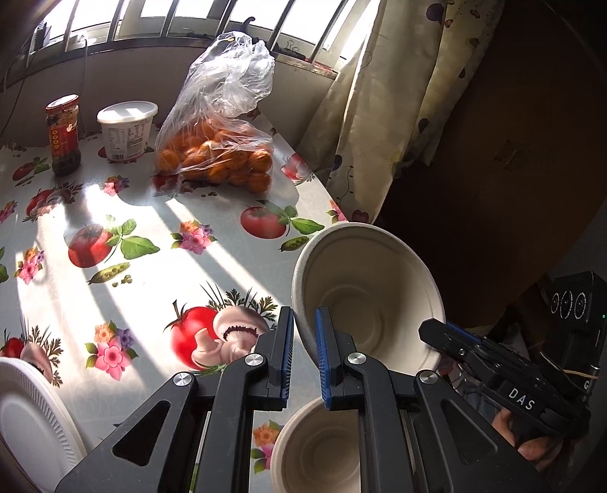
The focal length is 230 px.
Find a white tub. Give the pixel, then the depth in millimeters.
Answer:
(126, 128), 255 millimeters

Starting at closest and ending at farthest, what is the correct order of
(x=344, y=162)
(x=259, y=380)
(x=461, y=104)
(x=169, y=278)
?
1. (x=259, y=380)
2. (x=169, y=278)
3. (x=344, y=162)
4. (x=461, y=104)

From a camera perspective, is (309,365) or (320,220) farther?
(320,220)

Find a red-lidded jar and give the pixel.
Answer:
(64,135)

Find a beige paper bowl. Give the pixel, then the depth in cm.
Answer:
(368, 288), 19.8 cm

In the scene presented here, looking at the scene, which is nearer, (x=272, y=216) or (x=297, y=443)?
(x=297, y=443)

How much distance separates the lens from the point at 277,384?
0.072 meters

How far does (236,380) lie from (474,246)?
36.61 inches

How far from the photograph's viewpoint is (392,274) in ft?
0.635

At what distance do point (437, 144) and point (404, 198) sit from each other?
28.3 centimetres

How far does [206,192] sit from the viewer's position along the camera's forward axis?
330 millimetres

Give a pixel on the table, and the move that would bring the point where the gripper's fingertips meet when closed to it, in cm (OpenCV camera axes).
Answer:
(113, 265), offset (-21.2, -2.2, 6.9)

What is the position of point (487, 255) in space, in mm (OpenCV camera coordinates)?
(689, 1, 665)

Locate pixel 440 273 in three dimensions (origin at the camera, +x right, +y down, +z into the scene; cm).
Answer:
(56.8, 7.7, 83.4)

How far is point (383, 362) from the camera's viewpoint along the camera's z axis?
0.547 ft

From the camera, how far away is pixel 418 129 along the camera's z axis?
2.247ft

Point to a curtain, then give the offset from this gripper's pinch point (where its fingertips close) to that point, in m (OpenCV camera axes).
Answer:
(379, 113), offset (0.172, -0.347, 0.297)

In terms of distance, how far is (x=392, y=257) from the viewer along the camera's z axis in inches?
7.49

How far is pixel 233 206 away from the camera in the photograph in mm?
332

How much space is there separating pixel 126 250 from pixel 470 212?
983 millimetres

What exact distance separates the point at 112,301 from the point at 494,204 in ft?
3.349

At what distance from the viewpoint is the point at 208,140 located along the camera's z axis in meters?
0.320
